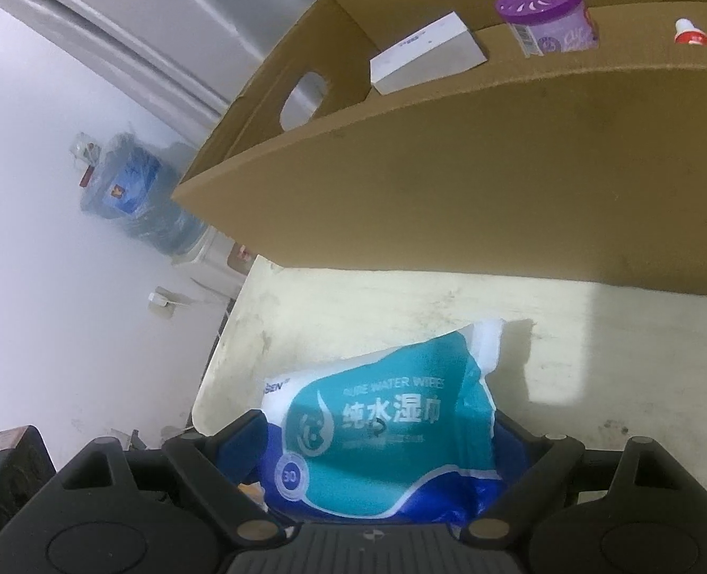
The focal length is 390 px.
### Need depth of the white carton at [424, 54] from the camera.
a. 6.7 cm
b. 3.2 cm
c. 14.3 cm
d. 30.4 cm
d

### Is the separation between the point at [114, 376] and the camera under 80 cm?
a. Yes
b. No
b

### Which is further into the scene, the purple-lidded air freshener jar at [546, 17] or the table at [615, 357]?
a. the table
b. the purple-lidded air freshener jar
b

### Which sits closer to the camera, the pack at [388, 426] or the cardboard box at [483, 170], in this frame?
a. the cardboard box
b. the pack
b

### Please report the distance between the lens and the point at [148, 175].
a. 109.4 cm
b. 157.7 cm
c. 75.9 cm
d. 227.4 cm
a

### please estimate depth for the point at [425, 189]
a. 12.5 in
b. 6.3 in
b

